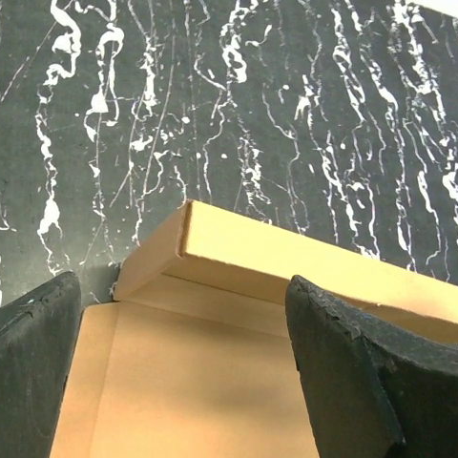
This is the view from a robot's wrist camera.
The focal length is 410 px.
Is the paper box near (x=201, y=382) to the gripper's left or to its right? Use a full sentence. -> Horizontally, the paper box near (x=201, y=382) is offset from the gripper to the right.
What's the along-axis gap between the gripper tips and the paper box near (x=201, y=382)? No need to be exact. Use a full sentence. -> The remaining forward travel before the fingers are even with the paper box near (x=201, y=382) is 0.03 m.
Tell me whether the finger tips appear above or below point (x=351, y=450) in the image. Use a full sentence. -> The finger tips appear above point (x=351, y=450) in the image.
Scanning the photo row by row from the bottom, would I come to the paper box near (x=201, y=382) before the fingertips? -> Yes.
